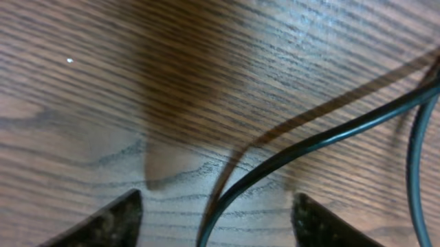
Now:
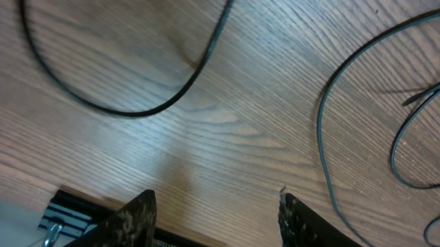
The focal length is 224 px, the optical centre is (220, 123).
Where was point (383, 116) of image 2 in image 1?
out of view
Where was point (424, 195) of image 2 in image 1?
out of view
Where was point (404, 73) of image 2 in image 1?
out of view
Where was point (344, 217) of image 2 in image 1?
out of view
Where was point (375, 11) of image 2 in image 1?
out of view
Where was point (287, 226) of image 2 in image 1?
on the gripper
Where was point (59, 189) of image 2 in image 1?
out of view
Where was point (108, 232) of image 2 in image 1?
on the gripper
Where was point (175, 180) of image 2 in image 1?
out of view
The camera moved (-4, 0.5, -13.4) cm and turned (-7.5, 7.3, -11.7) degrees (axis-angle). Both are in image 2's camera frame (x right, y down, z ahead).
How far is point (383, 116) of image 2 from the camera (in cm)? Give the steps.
Same point in image 1: out of view, so can't triangulate
Depth by eye ~ 23.2 cm
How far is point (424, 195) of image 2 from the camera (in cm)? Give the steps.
Same point in image 1: out of view, so can't triangulate
Depth by eye ~ 29.3 cm
